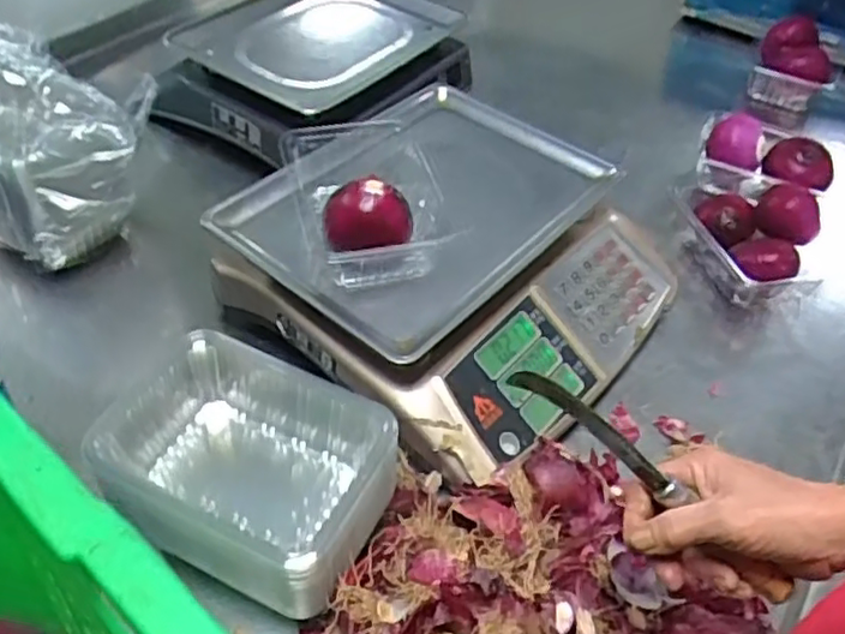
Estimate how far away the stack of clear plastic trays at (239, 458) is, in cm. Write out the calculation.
Edges: (114, 400), (368, 539)
Physical size ≈ 20.1 cm
Size in the image = √((368 - 114)² + (539 - 400)²) = 290 px
Focal length ≈ 750 px
Depth = focal length · physical size / size in the image = 750 · 20.1 / 290 = 52.0 cm
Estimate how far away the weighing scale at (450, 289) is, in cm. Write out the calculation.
Edges: (257, 182), (569, 429)
Physical size ≈ 37.7 cm
Size in the image = √((569 - 257)² + (429 - 182)²) = 398 px
Depth = focal length · physical size / size in the image = 750 · 37.7 / 398 = 71.0 cm
